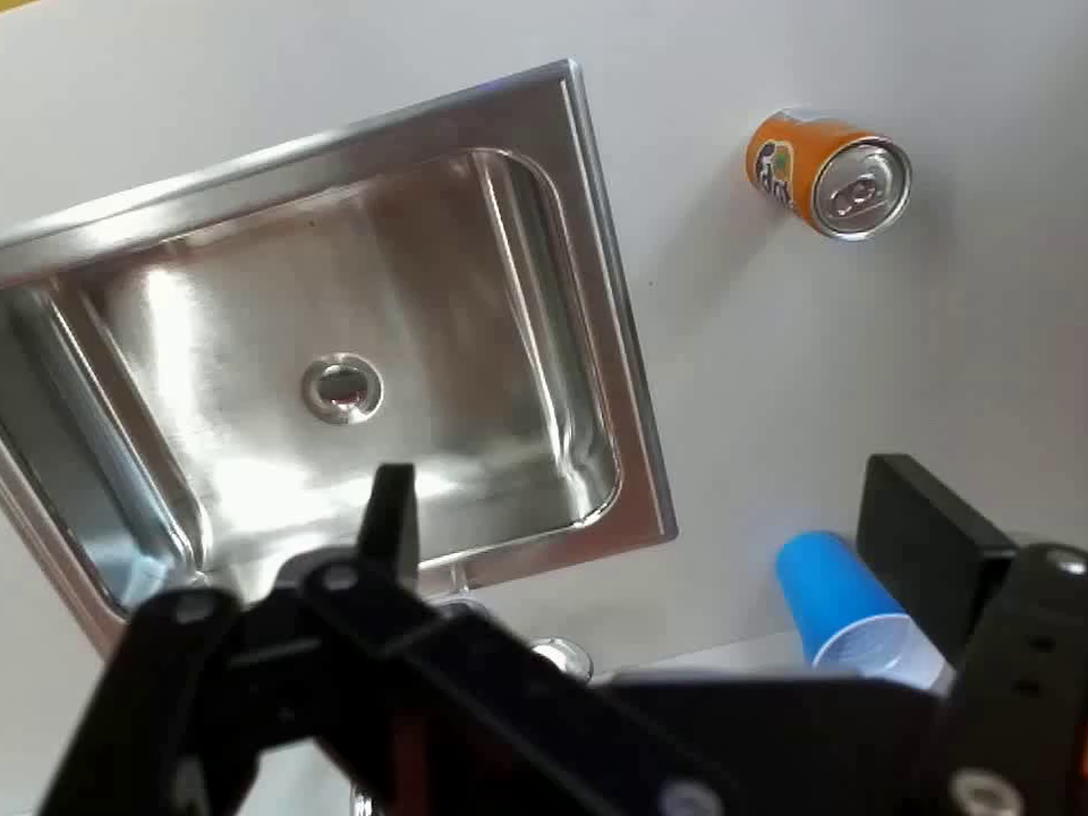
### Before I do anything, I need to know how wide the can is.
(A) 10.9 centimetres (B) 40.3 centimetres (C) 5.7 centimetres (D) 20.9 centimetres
C

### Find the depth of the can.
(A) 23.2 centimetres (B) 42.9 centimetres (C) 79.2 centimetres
B

